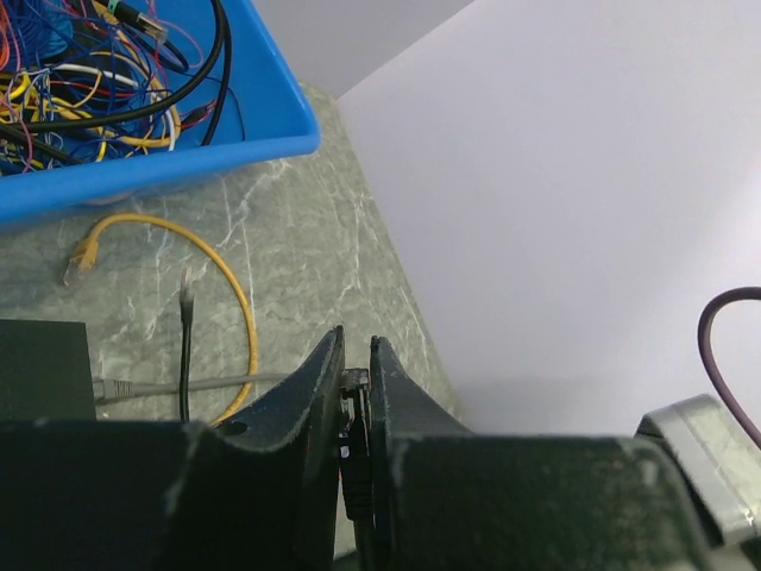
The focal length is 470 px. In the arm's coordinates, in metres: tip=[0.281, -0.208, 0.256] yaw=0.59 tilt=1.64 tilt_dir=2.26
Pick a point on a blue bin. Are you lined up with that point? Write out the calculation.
Blue bin: at (276, 115)
Where the gripper would land if it went straight down: (5, 508)
Offset right in the picture ≈ 0.004 m
Offset up in the picture ≈ 0.364 m
Picture right, in the arm's axes = (cos(yaw), sin(yaw)) = (cos(0.59), sin(0.59)) = (0.831, 0.556)
Picture up, in the arm's axes = (-sin(yaw), cos(yaw)) = (-0.556, 0.831)
Move = offset right × picture right + offset up × picture up = 0.004 × (0.831, 0.556) + 0.364 × (-0.556, 0.831) = (-0.199, 0.305) m
Target = tip + move = (0.281, -0.208) + (-0.199, 0.305) = (0.082, 0.097) m
Distance to move = √((-0.199)² + 0.305²) = 0.364 m
Lined up (within 0.02 m)? 0.364 ≥ 0.02, so no
